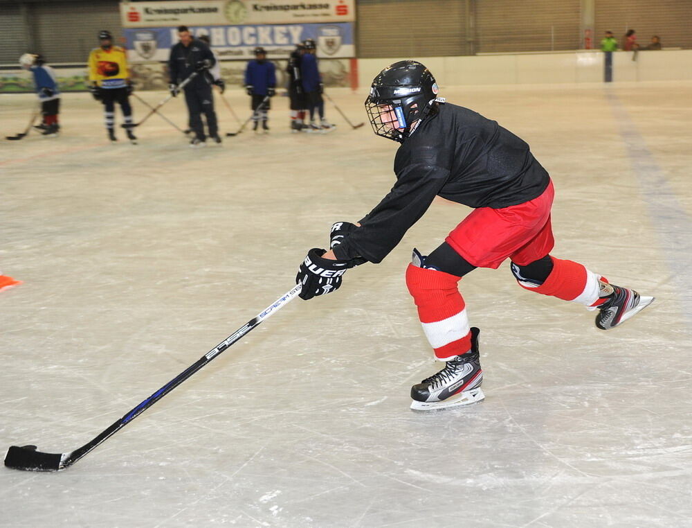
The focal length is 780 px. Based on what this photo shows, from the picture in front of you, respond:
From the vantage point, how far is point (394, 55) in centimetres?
1975

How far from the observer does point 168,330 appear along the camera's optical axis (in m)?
3.23

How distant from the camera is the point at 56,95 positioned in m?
10.3

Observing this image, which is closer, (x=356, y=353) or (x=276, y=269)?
(x=356, y=353)

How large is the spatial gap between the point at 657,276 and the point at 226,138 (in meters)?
6.97

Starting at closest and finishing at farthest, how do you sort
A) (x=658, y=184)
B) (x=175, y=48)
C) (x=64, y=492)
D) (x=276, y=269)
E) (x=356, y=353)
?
(x=64, y=492), (x=356, y=353), (x=276, y=269), (x=658, y=184), (x=175, y=48)

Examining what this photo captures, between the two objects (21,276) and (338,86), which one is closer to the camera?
(21,276)

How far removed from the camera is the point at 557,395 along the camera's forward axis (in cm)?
251

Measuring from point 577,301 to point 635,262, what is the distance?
1.35 metres

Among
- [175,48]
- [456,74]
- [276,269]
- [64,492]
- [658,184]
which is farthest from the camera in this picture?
[456,74]

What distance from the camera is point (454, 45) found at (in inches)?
780

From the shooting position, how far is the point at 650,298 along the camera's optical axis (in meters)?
2.99

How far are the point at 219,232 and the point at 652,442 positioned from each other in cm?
326

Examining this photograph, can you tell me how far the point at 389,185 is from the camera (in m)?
6.38

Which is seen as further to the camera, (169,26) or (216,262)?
(169,26)

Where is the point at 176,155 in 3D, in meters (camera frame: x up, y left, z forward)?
(1.17, 1.82, 8.40)

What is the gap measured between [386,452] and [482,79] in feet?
54.8

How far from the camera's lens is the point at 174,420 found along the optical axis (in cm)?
243

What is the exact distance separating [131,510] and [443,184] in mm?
1172

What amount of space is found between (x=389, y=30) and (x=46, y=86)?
1144 centimetres

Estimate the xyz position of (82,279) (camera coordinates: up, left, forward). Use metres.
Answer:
(-0.08, 1.35, 3.99)

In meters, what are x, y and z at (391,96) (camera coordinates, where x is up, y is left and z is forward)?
(0.46, -0.13, 2.17)

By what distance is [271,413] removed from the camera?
245 centimetres
